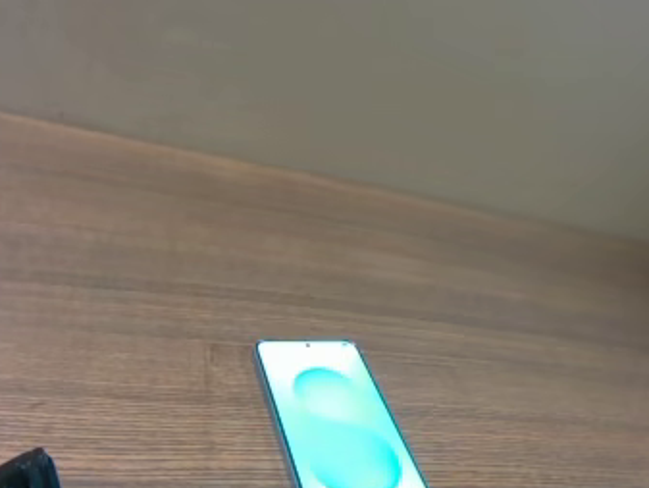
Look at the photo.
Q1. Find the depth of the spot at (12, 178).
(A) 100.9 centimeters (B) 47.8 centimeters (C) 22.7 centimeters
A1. B

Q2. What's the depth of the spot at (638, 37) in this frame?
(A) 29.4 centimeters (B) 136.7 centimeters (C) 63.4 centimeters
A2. C

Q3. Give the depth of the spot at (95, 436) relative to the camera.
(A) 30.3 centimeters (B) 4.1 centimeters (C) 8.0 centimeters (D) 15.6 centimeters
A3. A

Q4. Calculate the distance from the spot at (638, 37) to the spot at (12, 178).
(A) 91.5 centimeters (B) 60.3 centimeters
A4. B

